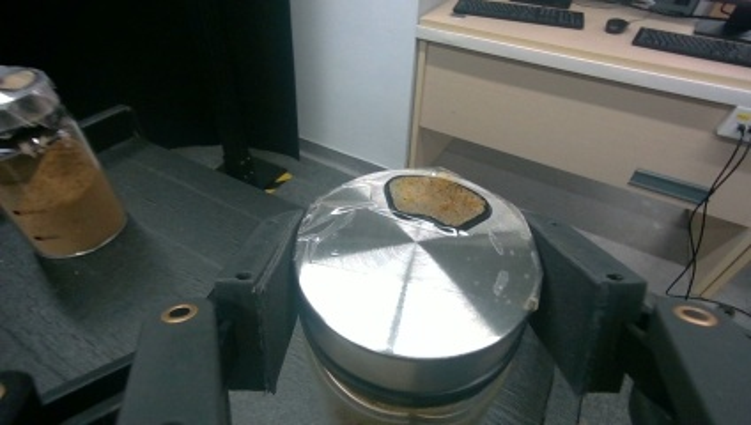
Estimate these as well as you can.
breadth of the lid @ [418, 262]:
0.05m
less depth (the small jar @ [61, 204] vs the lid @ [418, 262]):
The lid
